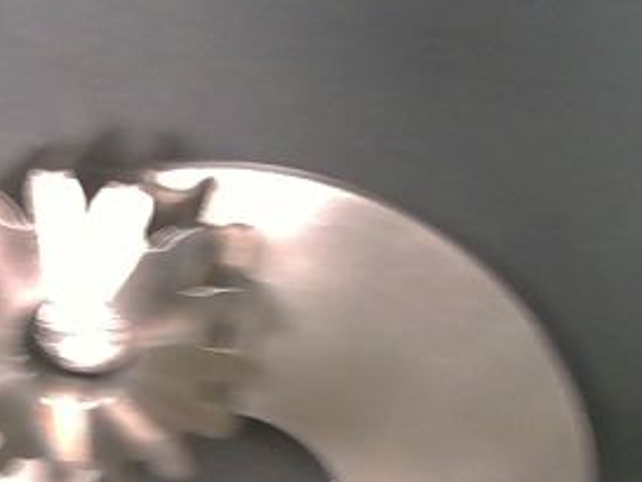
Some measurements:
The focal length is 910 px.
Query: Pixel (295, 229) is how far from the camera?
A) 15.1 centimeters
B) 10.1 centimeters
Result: A)
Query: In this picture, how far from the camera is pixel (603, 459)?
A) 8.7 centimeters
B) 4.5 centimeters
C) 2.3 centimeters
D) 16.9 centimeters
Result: D)
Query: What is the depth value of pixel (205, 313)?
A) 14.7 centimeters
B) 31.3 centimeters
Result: A)
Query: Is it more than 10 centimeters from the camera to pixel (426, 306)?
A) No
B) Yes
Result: B)
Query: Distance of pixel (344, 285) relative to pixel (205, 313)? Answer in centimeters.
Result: 2.4 centimeters
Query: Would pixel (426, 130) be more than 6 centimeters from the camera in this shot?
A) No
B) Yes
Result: B)
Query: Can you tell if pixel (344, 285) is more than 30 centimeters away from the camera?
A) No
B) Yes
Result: A)
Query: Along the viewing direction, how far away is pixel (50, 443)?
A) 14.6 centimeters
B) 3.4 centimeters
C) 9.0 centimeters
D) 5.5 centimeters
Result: A)
